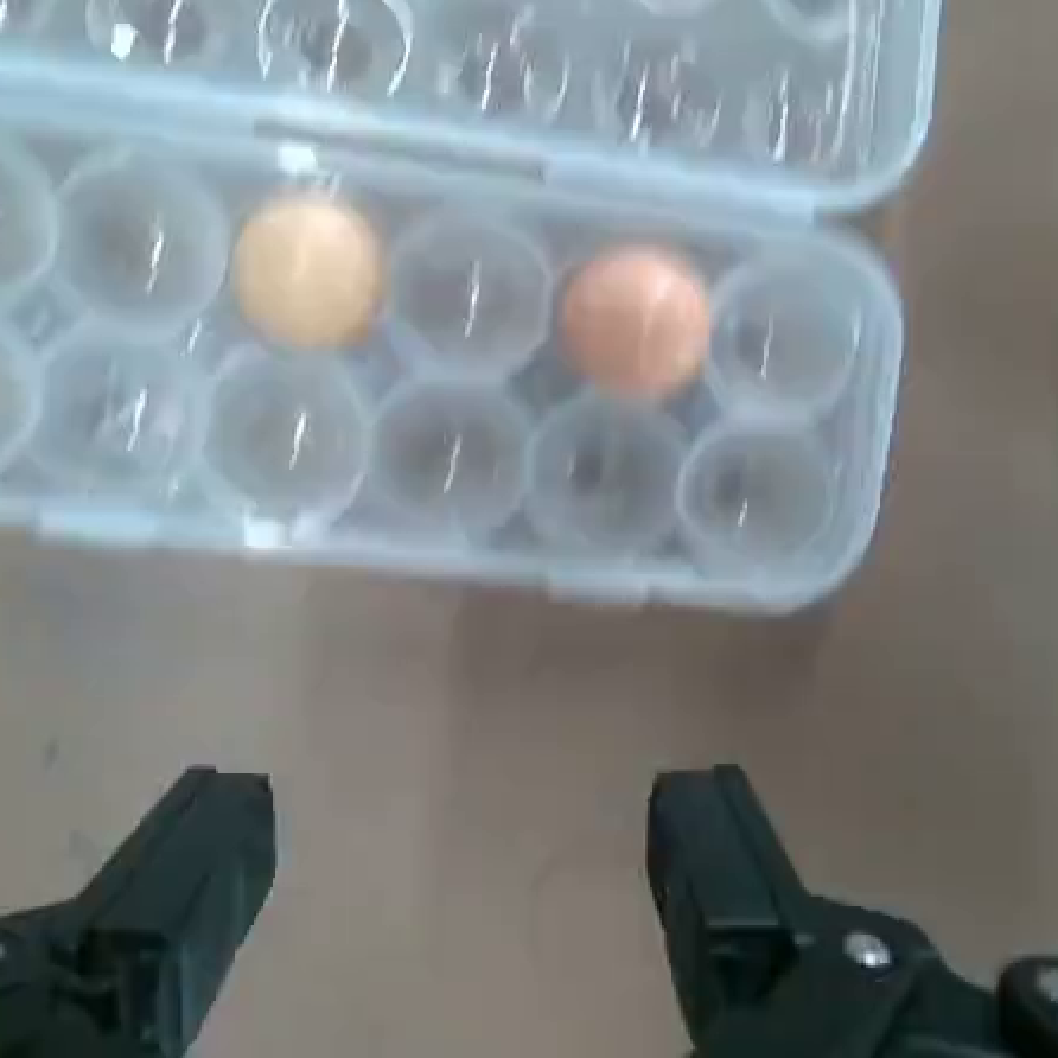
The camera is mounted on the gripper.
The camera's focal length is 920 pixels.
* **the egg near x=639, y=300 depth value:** 252 mm
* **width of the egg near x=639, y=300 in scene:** 42 mm
